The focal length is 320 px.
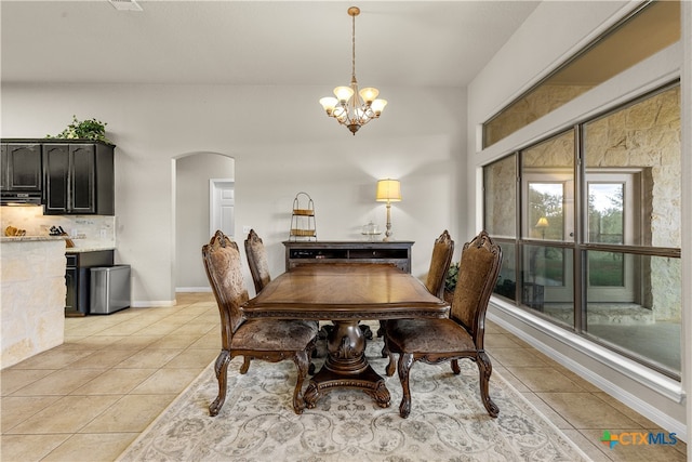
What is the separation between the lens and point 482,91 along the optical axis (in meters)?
4.20

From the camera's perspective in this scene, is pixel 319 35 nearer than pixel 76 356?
No

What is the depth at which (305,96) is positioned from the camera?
4.61m

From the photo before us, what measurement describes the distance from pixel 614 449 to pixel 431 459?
930mm

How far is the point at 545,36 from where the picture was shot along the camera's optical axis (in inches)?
114

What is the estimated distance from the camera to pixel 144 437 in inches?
64.6

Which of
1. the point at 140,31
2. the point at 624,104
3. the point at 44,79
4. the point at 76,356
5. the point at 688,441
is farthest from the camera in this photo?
the point at 44,79

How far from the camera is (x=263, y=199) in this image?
463cm

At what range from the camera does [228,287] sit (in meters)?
1.94

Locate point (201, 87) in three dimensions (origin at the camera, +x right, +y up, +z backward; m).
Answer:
(-2.09, 2.08, -4.59)

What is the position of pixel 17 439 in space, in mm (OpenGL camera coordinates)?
(-1716, -1091, -1657)

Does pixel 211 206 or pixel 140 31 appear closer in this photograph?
pixel 140 31

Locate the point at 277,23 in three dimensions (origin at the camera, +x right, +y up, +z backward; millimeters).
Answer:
(-694, 2097, -3201)

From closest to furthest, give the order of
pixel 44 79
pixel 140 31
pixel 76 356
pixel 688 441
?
pixel 688 441 < pixel 76 356 < pixel 140 31 < pixel 44 79

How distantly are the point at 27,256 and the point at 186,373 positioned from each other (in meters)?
1.76

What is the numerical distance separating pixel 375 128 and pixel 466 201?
1.72 m

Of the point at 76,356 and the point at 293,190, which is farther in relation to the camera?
the point at 293,190

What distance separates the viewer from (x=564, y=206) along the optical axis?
2766mm

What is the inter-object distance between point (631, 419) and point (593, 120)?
202 centimetres

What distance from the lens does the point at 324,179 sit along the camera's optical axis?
4629 mm

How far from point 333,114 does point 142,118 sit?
129 inches

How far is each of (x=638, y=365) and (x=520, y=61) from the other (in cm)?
292

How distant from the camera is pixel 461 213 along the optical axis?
468 cm
